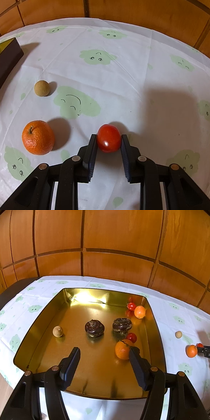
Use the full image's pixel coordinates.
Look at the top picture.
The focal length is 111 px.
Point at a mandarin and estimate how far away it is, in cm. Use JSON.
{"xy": [38, 137], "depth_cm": 9.1}
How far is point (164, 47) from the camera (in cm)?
21.4
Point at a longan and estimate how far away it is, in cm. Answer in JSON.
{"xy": [42, 88], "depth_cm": 13.2}
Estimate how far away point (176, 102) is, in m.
0.15
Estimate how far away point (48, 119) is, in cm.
13.1
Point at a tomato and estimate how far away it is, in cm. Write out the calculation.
Pixel: (109, 140)
Edges: (96, 138), (121, 138)
Apparent size = 121 - 96 = 25 px
Actual size: about 2.6 cm
Depth = focal length * actual size / apparent size = 111 * 2.6 / 25 = 11.5 cm
